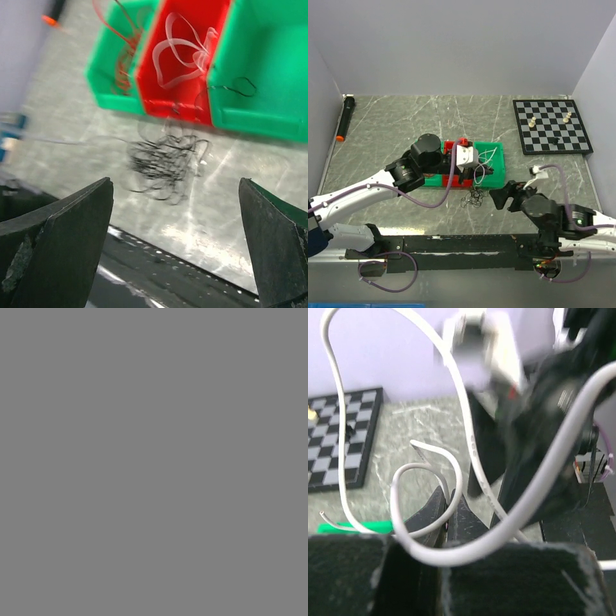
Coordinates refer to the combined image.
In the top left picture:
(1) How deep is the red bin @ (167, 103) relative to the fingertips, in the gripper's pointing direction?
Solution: About 20.5 cm, forward only.
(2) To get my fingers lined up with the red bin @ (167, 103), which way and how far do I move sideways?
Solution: Approximately 2.2 cm left.
